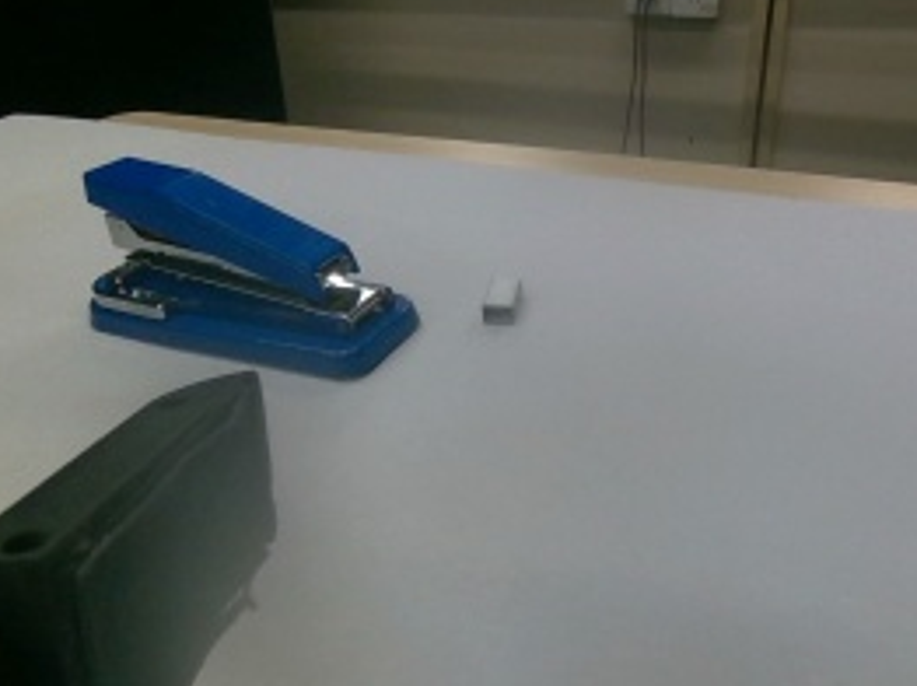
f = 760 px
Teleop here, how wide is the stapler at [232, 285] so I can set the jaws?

approximately 2.3in

